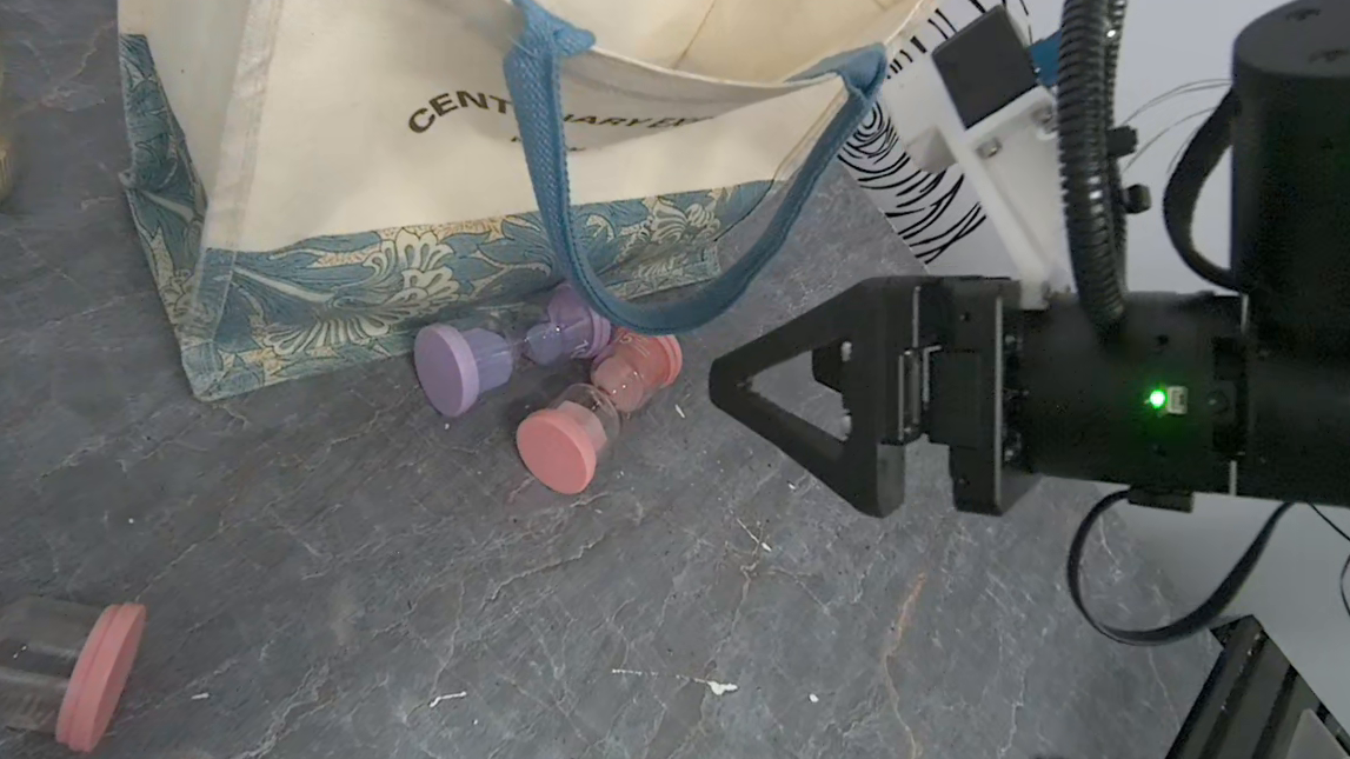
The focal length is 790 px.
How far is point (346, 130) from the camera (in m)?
0.291
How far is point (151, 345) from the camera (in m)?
0.354
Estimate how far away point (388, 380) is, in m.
0.399
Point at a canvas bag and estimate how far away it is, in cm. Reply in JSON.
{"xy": [582, 71], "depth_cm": 27.4}
